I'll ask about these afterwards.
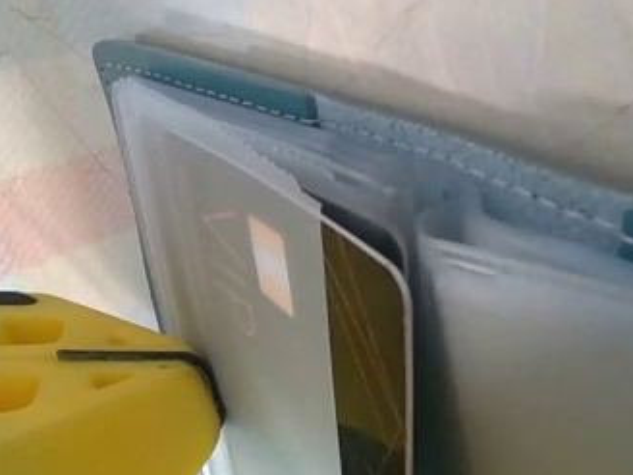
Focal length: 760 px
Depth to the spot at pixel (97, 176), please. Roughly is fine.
That's 7 in.
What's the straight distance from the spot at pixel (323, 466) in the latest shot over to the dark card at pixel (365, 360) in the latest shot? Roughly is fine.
Approximately 1 in.
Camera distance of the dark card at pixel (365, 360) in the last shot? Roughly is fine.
It's 3 in away.
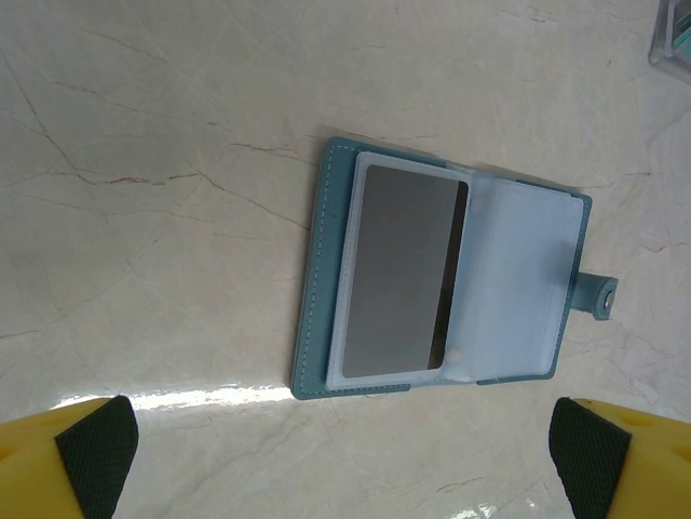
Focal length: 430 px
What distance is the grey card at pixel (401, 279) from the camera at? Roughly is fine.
The camera is 7 in from the grey card at pixel (401, 279).
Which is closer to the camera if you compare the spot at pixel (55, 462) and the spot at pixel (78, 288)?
The spot at pixel (55, 462) is nearer the lens.
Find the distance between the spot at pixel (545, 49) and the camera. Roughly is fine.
Roughly 8 in from the viewpoint.
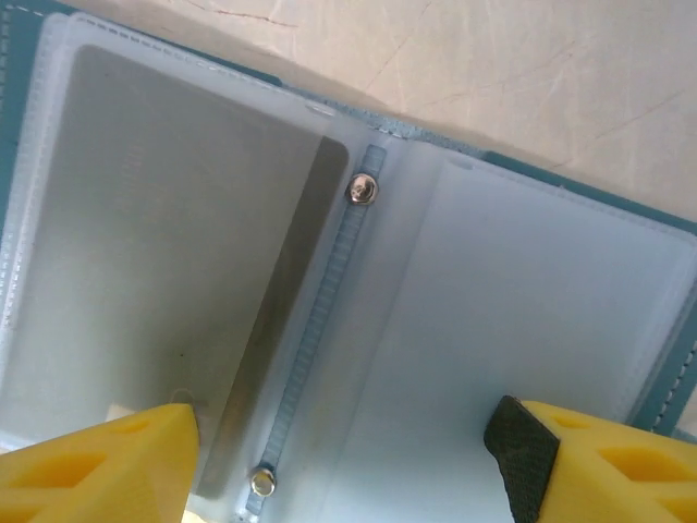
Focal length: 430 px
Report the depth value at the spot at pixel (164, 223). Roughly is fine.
3 in, roughly.
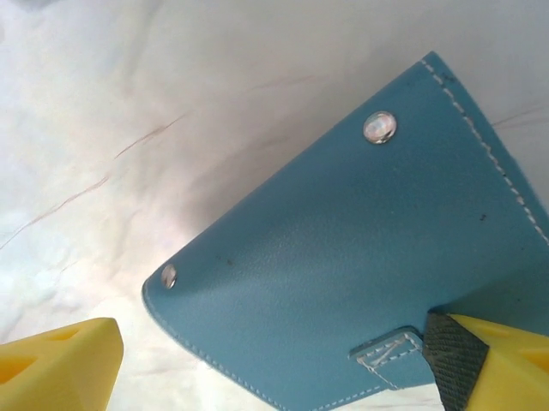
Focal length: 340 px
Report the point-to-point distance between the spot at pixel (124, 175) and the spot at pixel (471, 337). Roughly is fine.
~5 in
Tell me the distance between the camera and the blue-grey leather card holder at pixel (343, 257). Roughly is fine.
Around 3 in.
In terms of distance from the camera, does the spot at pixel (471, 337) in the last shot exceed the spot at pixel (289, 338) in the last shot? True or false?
False.
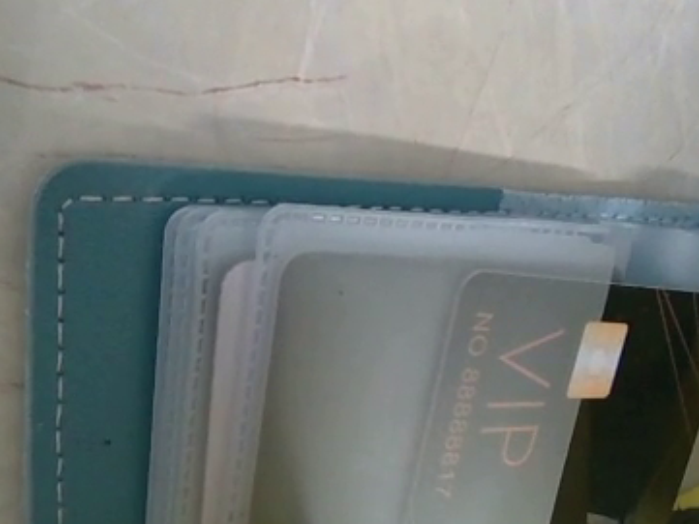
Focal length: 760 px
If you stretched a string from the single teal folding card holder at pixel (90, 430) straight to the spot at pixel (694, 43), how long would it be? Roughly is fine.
Somewhere around 4 in.
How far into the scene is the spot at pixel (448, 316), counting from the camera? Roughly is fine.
Roughly 4 in from the viewpoint.
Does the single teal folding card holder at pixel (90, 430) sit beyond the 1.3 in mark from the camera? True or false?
True.
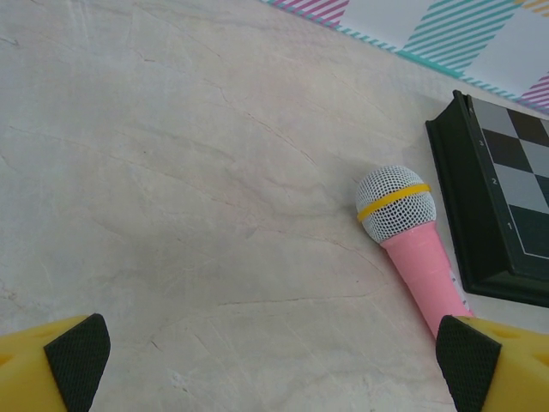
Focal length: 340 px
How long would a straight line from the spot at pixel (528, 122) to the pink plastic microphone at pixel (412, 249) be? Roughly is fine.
8 in or so.
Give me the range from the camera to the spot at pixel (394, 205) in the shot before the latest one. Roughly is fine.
About 4 in from the camera.
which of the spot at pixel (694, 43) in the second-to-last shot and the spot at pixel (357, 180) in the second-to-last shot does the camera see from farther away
The spot at pixel (694, 43) in the second-to-last shot lies farther out.
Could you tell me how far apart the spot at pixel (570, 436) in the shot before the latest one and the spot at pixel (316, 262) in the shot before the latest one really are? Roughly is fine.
Approximately 2 in.
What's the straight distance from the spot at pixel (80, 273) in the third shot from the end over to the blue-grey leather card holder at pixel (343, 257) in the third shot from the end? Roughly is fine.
It comes to 6 in.
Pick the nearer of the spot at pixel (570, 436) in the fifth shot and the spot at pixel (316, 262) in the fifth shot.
The spot at pixel (316, 262) in the fifth shot.
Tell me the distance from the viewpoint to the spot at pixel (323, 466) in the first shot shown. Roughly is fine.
4 in.
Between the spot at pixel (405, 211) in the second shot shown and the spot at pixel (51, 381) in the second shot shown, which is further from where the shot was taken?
Farther: the spot at pixel (405, 211) in the second shot shown
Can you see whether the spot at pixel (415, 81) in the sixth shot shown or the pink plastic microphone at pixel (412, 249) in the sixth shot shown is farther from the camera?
The spot at pixel (415, 81) in the sixth shot shown is farther.
